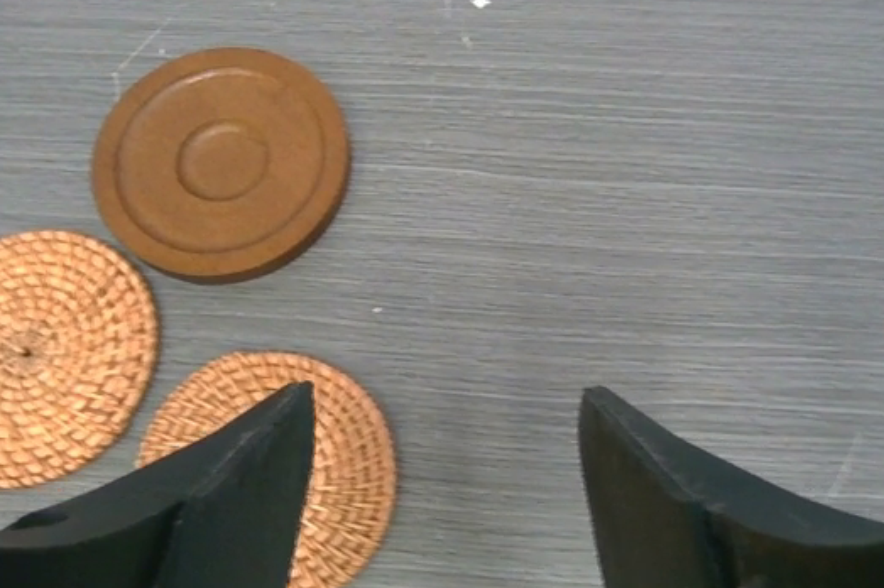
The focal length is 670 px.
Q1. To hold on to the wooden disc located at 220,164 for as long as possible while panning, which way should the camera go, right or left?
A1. Left.

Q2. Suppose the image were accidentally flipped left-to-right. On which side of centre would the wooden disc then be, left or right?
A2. Right.

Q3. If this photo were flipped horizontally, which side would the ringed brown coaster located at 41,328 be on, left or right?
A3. Right.

